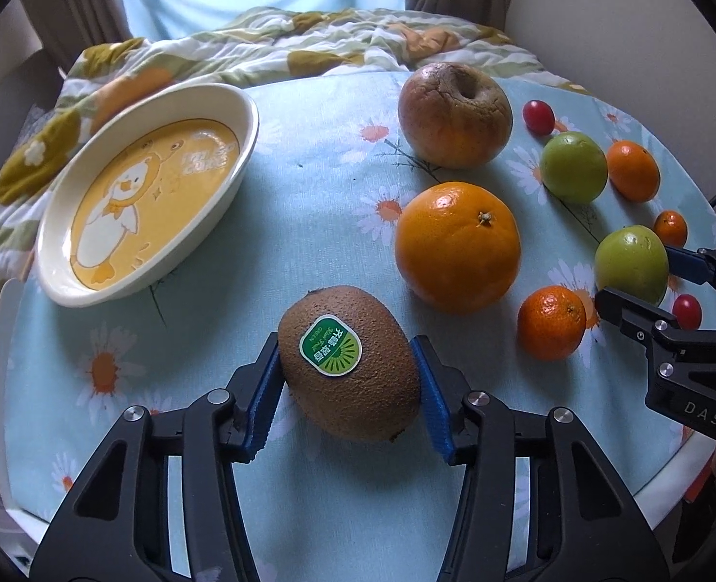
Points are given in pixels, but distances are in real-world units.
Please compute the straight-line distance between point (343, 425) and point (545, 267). about 14.1 centimetres
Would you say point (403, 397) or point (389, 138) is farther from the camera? point (389, 138)
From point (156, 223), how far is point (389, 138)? about 17.0 centimetres
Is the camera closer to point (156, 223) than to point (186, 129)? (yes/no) yes
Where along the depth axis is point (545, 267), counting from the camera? about 15.1 centimetres
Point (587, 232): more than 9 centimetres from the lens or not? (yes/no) yes
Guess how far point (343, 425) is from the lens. about 9.4 centimetres
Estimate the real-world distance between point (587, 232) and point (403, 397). about 17.7 centimetres
